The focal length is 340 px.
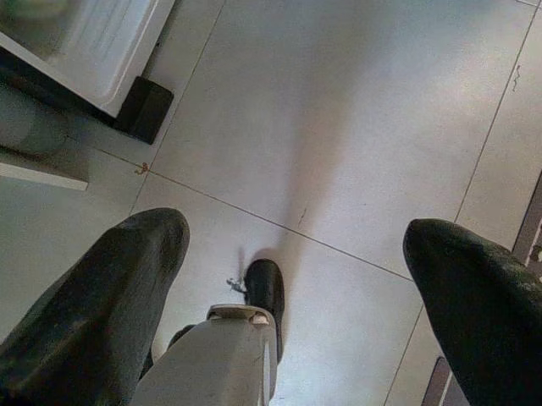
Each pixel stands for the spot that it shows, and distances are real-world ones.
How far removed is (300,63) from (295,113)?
96mm

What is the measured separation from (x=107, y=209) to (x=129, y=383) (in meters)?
0.646

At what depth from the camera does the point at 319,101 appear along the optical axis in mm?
631

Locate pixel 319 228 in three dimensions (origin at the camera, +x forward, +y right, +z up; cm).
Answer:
(62.2, 8.7, -5.4)

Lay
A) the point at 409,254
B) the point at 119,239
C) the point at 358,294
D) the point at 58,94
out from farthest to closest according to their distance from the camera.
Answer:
the point at 358,294 → the point at 58,94 → the point at 409,254 → the point at 119,239

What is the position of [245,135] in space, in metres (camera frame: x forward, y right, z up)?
(0.638, -0.049, 0.118)

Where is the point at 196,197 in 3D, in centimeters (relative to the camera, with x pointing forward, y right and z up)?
(63.9, -14.1, 0.3)

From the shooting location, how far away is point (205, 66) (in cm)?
64.7

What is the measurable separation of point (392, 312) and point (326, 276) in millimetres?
132

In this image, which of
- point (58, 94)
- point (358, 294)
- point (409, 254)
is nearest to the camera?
point (409, 254)

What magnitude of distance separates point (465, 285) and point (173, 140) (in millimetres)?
631

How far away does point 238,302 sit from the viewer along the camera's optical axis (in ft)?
2.039

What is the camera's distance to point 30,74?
1.389 ft

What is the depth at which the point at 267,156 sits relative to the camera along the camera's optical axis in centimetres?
63.3

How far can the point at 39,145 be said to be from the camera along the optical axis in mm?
610

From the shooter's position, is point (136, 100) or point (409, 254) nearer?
point (409, 254)

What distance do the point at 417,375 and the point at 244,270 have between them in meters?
0.358

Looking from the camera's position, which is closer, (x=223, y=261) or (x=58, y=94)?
(x=58, y=94)

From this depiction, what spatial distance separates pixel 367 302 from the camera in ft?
2.003

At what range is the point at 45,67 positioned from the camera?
17.23 inches

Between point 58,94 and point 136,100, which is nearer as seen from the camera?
point 58,94

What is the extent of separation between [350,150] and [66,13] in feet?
1.752

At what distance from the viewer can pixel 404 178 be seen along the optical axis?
2.028 ft
